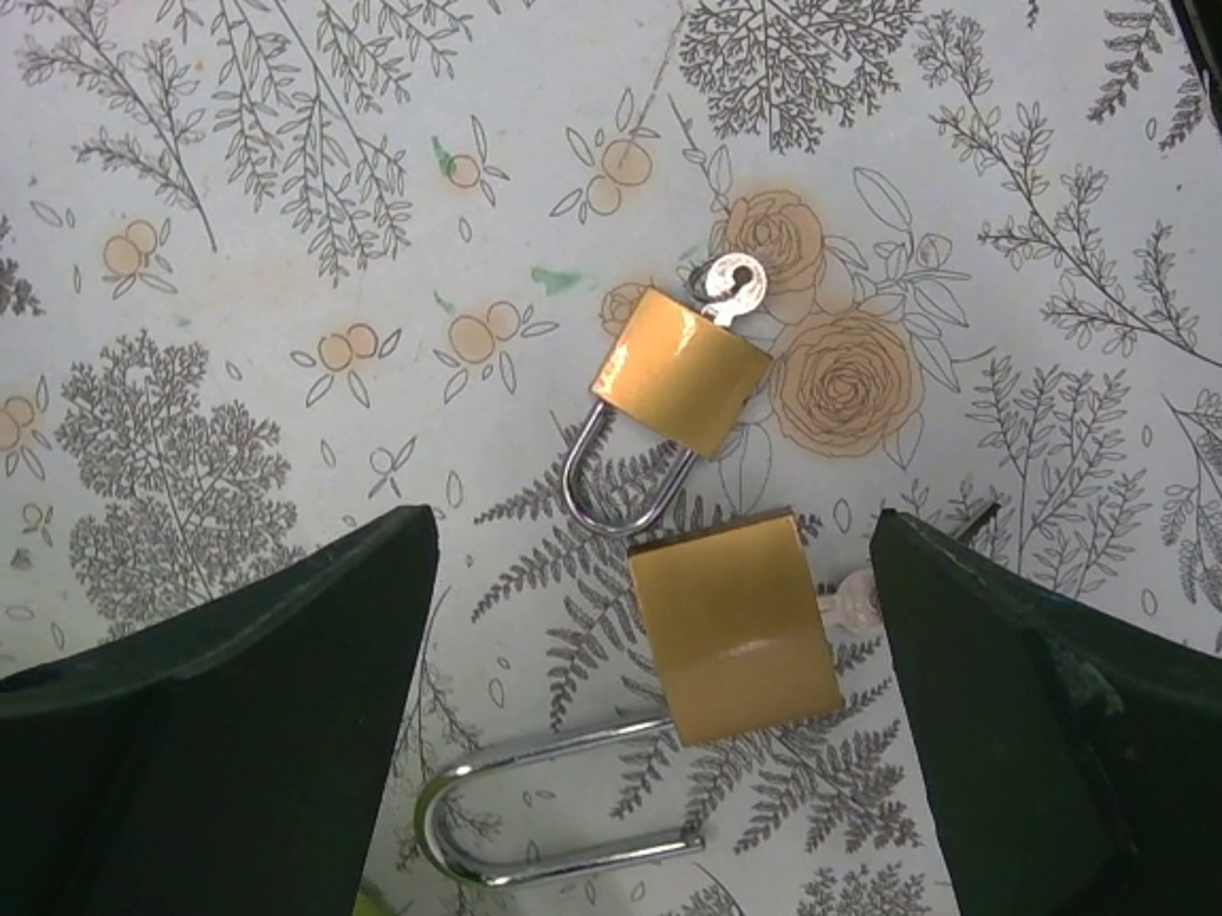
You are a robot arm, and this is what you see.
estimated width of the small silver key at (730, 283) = 0.7 inches
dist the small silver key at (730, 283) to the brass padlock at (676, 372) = 1.0 inches
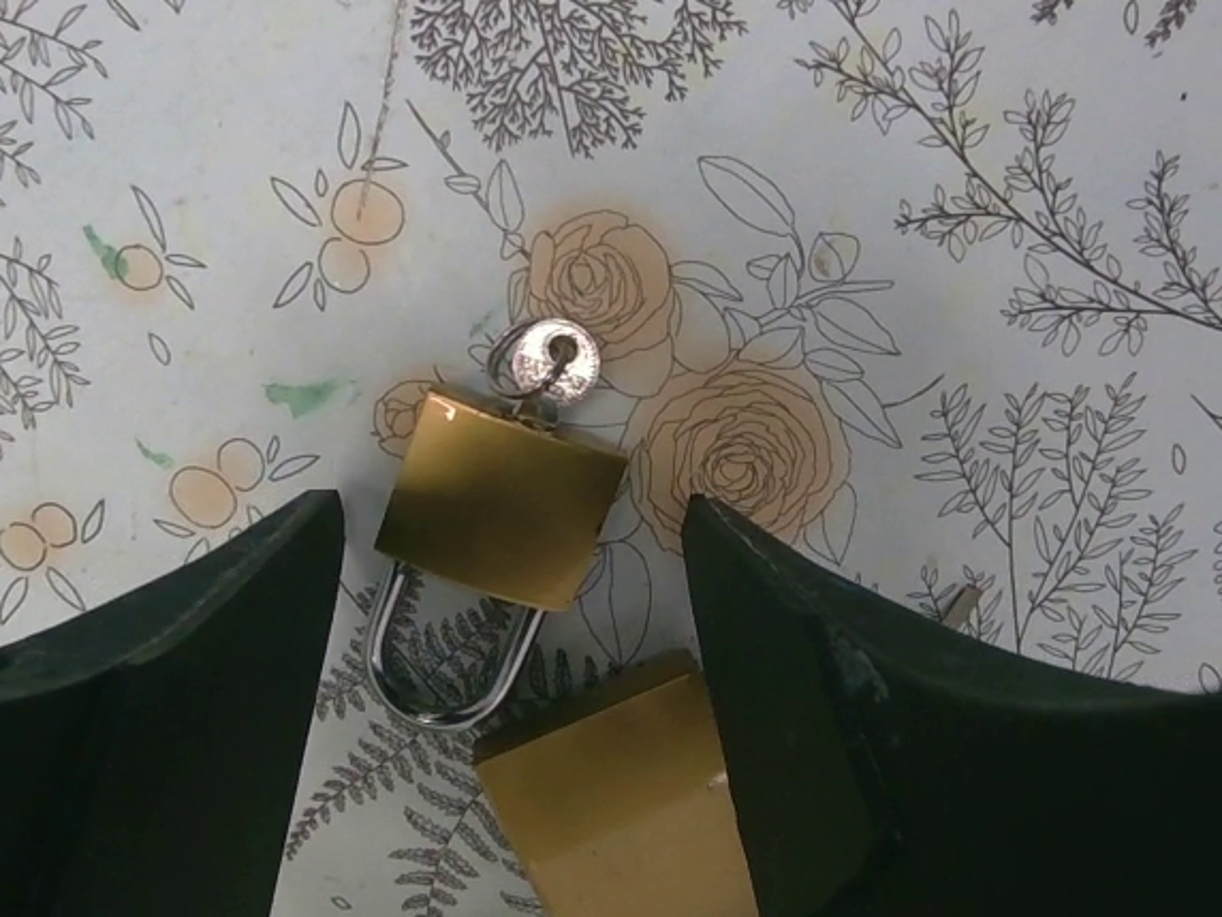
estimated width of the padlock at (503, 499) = 1.4 inches
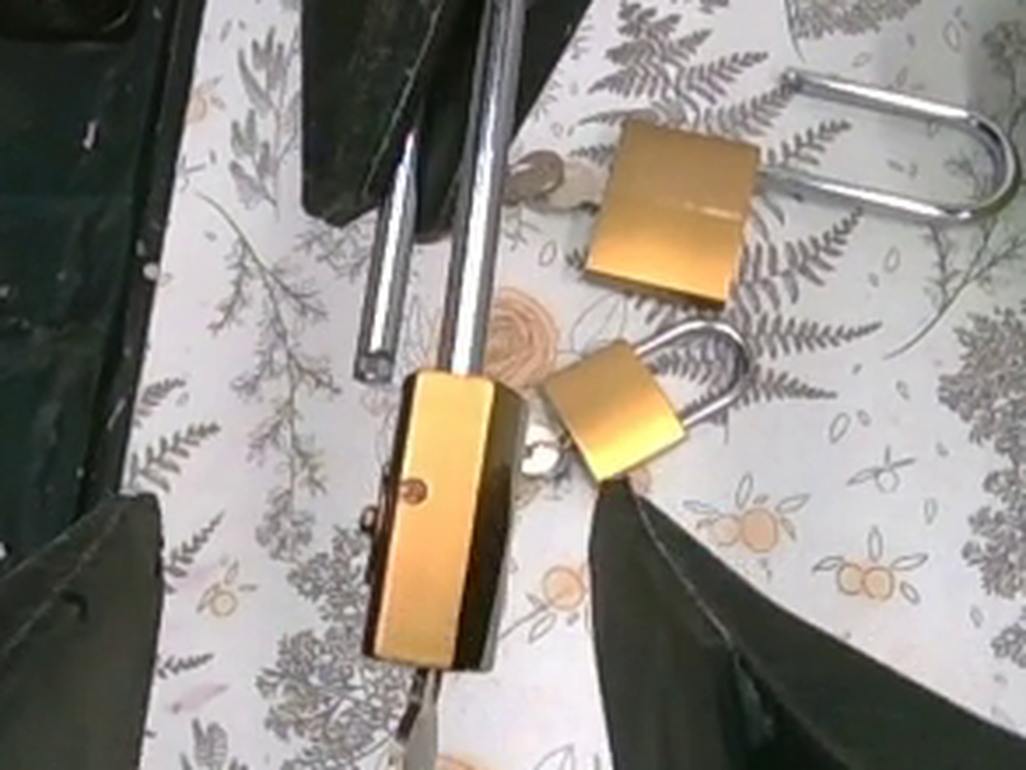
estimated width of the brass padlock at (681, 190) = 1.7 inches
